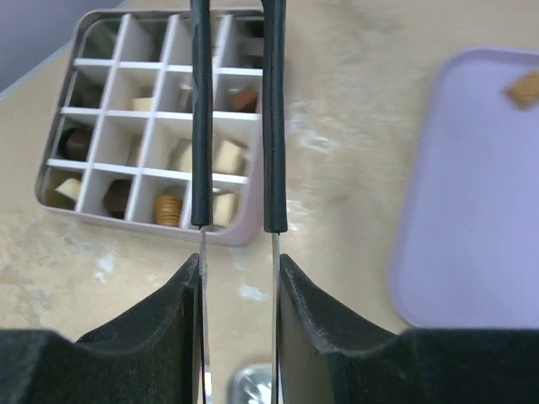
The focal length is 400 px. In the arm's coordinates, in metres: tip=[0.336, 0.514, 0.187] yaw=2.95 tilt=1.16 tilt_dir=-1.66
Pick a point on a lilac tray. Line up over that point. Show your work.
Lilac tray: at (507, 250)
Where the gripper would land: (294, 292)
Error right in the image: about 0.154 m
Error up in the image: about 0.026 m
Image right, in the arm's axes = (cos(yaw), sin(yaw)) = (cos(2.95), sin(2.95)) = (-0.982, 0.190)
Image up, in the arm's axes = (-sin(yaw), cos(yaw)) = (-0.190, -0.982)
Move = error right * image right + error up * image up = 0.154 * (-0.982, 0.190) + 0.026 * (-0.190, -0.982) = (-0.156, 0.004) m
Target = tip + move = (0.336, 0.514) + (-0.156, 0.004) = (0.180, 0.518) m
Distance to move = sqrt((-0.156)^2 + 0.004^2) = 0.156 m
Lined up before the move (within 0.02 m)? 0.156 >= 0.02, so no
